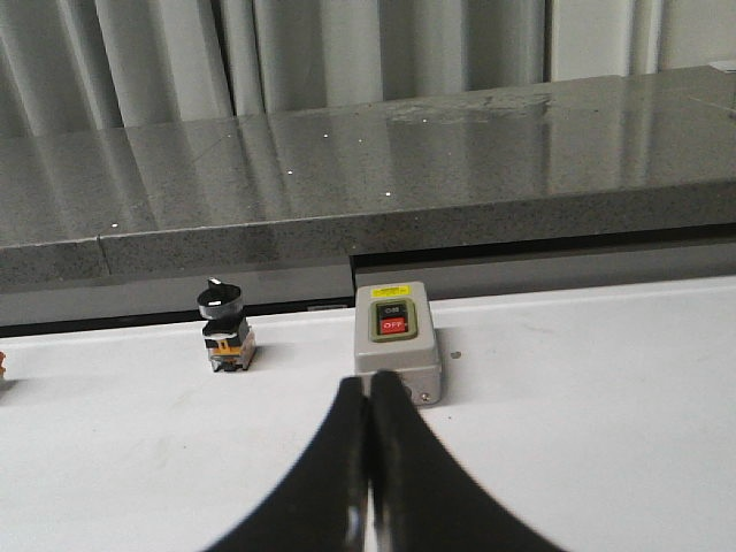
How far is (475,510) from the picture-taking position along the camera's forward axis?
6.8 centimetres

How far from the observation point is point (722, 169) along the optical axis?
1.641 feet

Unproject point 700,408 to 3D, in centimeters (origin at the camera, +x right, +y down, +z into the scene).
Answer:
(21.7, 9.4, 36.8)

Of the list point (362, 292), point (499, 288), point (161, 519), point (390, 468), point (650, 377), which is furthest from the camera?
point (499, 288)

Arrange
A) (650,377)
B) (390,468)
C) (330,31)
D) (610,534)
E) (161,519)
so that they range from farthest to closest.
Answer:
1. (330,31)
2. (650,377)
3. (161,519)
4. (610,534)
5. (390,468)

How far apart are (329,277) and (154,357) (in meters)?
0.170

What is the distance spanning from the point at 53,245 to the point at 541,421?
43.7 centimetres

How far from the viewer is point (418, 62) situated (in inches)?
43.93

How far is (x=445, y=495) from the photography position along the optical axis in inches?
2.81

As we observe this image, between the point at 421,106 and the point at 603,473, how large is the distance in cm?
76.2

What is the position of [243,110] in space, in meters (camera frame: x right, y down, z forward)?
(-0.231, -0.290, 1.085)

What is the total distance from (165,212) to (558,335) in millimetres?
387

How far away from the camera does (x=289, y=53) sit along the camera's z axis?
1.063 metres

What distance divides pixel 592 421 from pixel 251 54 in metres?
0.900

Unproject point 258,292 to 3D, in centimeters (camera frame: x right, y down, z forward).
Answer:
(-10.2, 2.9, 54.6)

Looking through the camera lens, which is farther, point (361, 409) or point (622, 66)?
point (622, 66)

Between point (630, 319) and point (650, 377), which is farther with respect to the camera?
point (630, 319)

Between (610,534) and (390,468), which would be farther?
(610,534)

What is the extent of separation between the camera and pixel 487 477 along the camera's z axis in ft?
1.102

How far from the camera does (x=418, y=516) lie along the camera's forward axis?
66 millimetres

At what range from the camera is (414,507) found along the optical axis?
68 millimetres

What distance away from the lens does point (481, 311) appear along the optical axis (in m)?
0.510

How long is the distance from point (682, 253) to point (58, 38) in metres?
1.106
